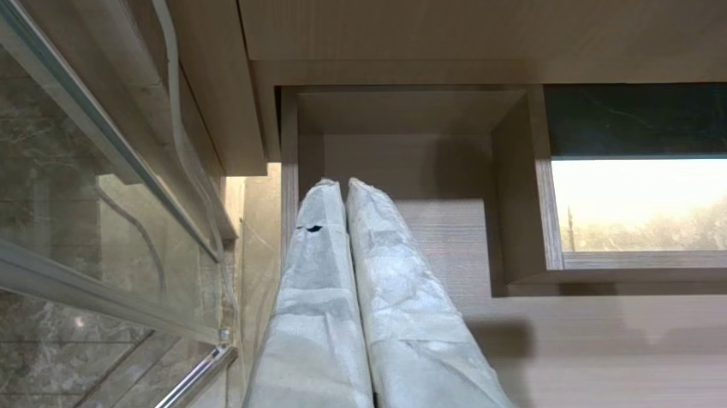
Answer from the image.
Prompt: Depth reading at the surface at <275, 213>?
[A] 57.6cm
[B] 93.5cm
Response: B

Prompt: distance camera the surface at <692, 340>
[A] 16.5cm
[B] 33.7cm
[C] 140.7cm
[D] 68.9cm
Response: D

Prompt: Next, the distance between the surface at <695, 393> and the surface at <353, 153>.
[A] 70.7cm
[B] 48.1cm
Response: B

